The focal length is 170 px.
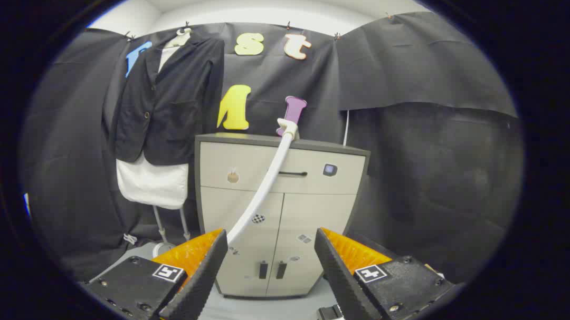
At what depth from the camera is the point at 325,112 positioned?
108.4 cm

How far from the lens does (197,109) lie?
0.48m

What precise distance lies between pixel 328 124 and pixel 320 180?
69.1 centimetres

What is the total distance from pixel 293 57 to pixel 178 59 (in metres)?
0.78

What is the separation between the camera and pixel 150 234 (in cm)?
100.4

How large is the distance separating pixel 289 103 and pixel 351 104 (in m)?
0.38

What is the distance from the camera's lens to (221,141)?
43.7 centimetres

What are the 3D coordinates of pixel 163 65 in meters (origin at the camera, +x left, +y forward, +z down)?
(0.426, 0.416, -0.407)

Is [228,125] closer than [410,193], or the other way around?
[410,193]

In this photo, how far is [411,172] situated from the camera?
660mm

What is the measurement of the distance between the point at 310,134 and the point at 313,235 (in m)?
0.74

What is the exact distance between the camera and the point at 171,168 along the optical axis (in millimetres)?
463

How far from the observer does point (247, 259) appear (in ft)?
1.83

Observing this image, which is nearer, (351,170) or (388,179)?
(351,170)

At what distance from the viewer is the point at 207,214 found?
46.7 centimetres

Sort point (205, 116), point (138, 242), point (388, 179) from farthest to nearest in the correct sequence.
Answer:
point (138, 242), point (388, 179), point (205, 116)

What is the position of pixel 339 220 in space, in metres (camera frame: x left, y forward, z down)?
(-0.198, 0.565, 0.244)

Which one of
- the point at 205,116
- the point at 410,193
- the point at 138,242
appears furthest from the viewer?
the point at 138,242

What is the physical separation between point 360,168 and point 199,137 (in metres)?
0.50

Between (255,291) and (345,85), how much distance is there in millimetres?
1483

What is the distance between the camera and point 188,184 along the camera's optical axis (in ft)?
1.73

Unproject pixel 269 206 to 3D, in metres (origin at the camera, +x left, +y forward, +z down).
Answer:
(0.044, 0.499, 0.159)
